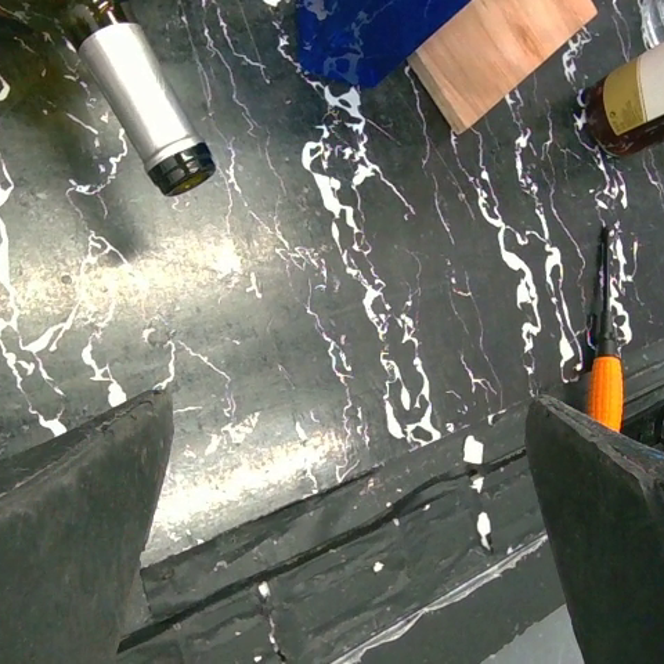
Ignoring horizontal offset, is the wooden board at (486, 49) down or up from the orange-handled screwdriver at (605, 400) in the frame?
up
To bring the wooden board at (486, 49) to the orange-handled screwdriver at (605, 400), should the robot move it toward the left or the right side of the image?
right
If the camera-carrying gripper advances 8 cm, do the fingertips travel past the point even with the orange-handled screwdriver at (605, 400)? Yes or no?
no
